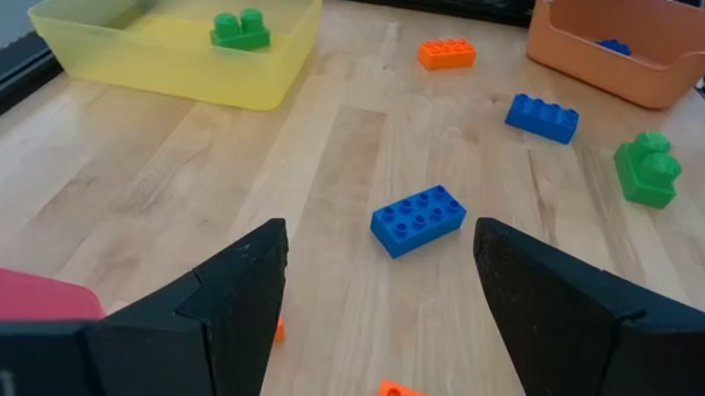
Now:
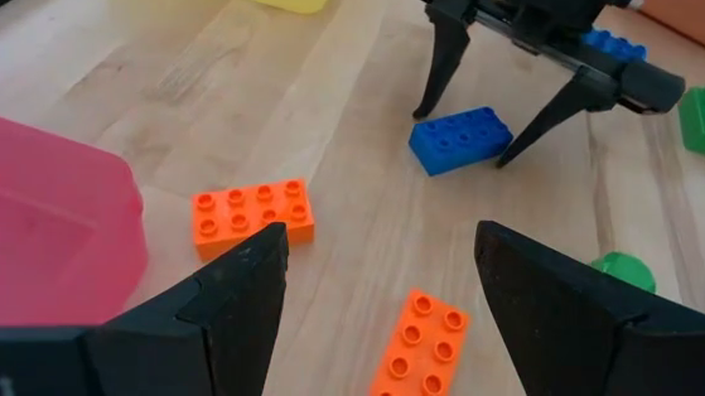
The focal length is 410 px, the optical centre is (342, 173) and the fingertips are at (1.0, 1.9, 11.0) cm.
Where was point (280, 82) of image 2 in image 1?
[244, 180]
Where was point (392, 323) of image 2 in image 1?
out of view
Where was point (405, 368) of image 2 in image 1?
out of view
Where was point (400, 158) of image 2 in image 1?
[363, 245]
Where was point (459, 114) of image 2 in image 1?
[414, 195]
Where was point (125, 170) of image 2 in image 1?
[90, 297]
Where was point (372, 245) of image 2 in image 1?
[342, 337]
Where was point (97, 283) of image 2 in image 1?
out of view
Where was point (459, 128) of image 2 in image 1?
[415, 209]
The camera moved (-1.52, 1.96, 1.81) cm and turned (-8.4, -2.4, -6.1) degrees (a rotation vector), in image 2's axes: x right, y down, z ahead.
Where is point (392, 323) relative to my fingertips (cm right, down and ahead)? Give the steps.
In image 1: out of view, so can't triangulate
Depth by eye ~ 21.4 cm
Right of the camera = (x - centre x) * depth / focal length = (392 - 342) * 21.4 / 410 = 2.6 cm
Down from the camera = (y - centre y) * depth / focal length = (323 - 173) * 21.4 / 410 = 7.8 cm
Offset = (right, down, depth) - fingertips = (2.6, 7.8, 21.4) - (1.0, 1.9, 11.0) = (1.6, 5.9, 10.4) cm
Between the fingers? no
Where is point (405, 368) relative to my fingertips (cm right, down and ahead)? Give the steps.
In image 1: out of view, so can't triangulate
Depth by eye ~ 18.4 cm
Right of the camera = (x - centre x) * depth / focal length = (405 - 342) * 18.4 / 410 = 2.8 cm
Down from the camera = (y - centre y) * depth / focal length = (368 - 173) * 18.4 / 410 = 8.8 cm
Offset = (right, down, depth) - fingertips = (2.8, 8.8, 18.4) - (1.0, 1.9, 11.0) = (1.8, 6.9, 7.4) cm
Between the fingers? no
